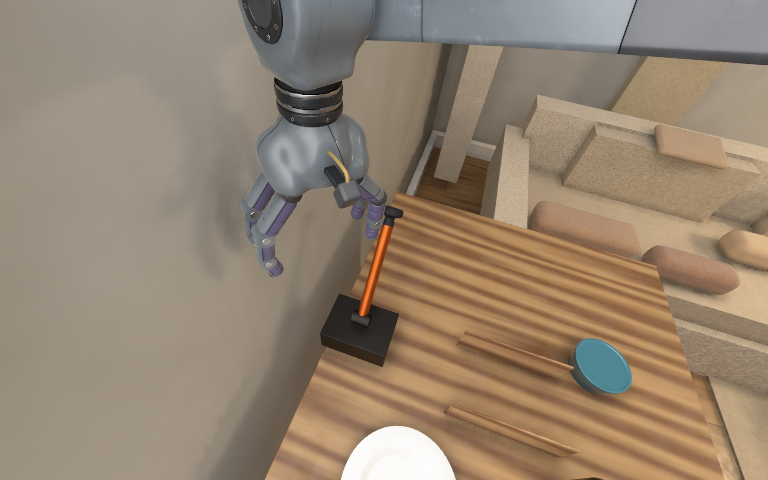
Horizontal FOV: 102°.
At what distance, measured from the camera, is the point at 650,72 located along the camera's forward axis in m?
1.89

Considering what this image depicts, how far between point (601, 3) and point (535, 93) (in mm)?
2546

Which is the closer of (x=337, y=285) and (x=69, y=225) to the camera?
(x=69, y=225)

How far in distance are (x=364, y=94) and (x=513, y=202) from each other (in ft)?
3.05

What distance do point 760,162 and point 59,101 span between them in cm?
241.9

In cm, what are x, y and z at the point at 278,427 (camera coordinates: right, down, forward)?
(-29.5, 52.5, 88.1)

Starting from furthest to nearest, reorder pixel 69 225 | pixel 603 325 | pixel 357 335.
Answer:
pixel 603 325 → pixel 357 335 → pixel 69 225

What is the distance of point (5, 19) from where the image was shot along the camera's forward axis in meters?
0.16

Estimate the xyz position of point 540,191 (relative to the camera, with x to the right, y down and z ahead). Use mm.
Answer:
(871, -270, 1753)

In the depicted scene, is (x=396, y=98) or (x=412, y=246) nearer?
(x=412, y=246)

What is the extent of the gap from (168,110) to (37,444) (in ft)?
0.93

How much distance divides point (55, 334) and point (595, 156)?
2000 millimetres

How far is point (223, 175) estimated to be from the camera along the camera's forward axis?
1.169 feet

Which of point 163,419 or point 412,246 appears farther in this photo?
point 412,246

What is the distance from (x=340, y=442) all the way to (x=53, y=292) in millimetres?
502

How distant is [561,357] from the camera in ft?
2.34

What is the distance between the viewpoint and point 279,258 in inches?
22.11

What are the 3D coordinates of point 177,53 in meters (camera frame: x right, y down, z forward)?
(-0.170, -0.154, 0.259)

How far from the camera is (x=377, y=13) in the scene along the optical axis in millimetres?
247

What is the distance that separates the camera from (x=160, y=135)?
0.874 feet

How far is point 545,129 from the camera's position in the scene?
5.603 ft

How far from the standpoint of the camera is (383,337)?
641 mm

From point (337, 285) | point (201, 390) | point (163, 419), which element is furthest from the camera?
point (337, 285)
